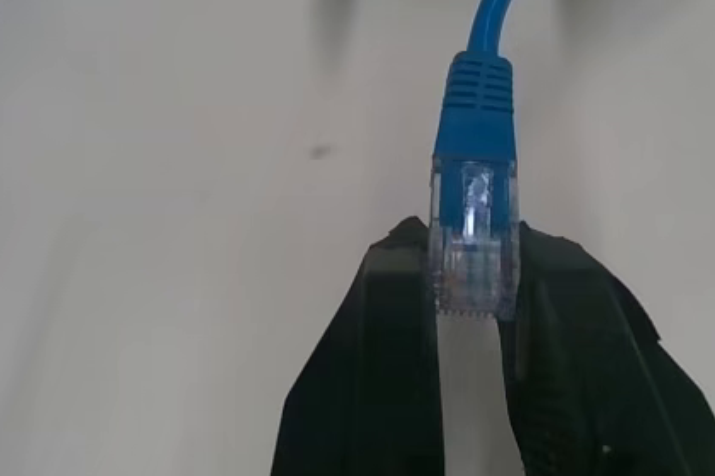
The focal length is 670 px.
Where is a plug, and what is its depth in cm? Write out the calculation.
Position in the image: (474, 165)
Edges: (431, 185), (516, 185)
Apparent size = 516 − 431 = 85 px
Physical size ≈ 1.1 cm
Depth = focal length × physical size / apparent size = 670 × 1.1 / 85 = 8.7 cm
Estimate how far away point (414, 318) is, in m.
0.073
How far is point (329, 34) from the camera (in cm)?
19.6
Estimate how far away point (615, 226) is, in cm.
14.4
